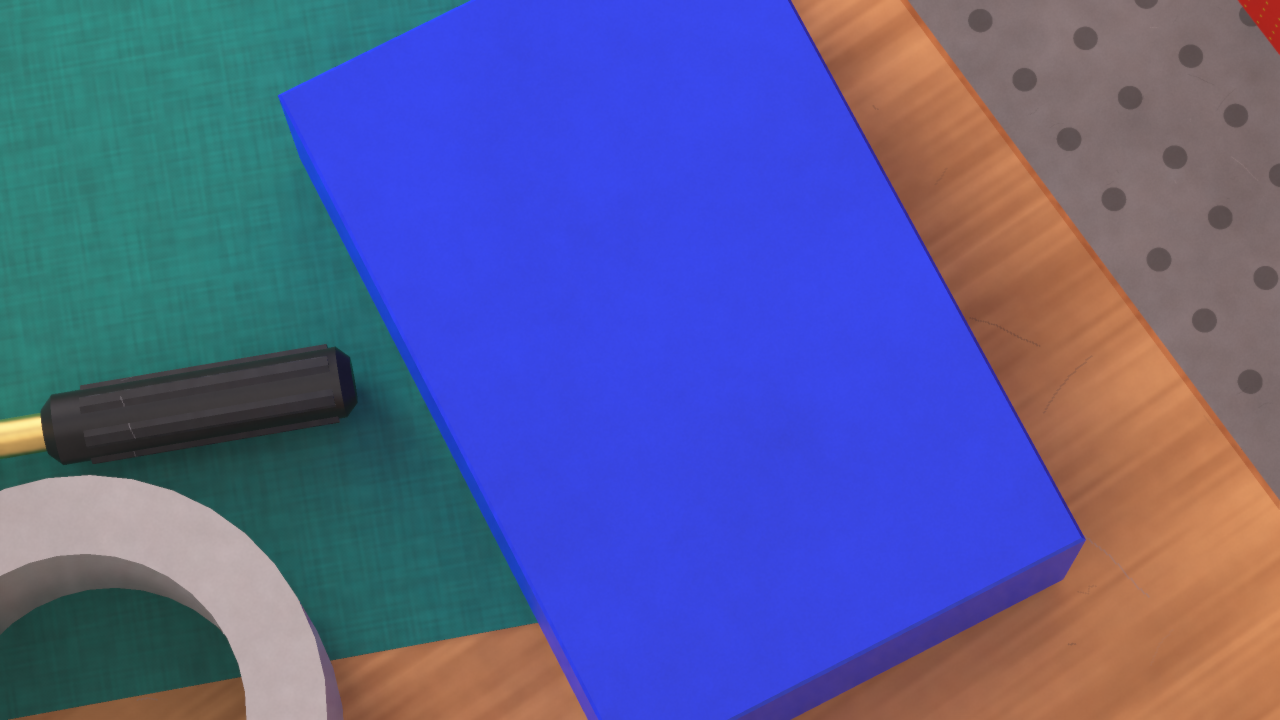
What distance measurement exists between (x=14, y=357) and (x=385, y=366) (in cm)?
9.1

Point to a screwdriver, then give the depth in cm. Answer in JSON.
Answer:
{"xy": [188, 407], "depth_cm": 94.0}

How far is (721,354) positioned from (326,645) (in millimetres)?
124

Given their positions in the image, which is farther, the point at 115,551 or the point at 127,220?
the point at 127,220

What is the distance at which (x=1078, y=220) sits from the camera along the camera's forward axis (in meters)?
1.782

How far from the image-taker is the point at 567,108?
0.915 metres

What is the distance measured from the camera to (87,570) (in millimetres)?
923

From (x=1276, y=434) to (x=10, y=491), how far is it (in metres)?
0.955

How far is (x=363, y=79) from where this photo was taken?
0.917m

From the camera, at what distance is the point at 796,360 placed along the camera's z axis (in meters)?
0.902

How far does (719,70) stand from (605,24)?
0.029 meters

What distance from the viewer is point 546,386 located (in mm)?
901

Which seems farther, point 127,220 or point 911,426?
point 127,220

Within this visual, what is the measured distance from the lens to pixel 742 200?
0.910 metres

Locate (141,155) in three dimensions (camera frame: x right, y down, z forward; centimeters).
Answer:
(-12.3, -5.0, 97.3)

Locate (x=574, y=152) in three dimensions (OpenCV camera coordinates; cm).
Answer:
(-1.5, -4.8, 91.3)

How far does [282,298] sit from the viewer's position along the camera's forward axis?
37.96 inches
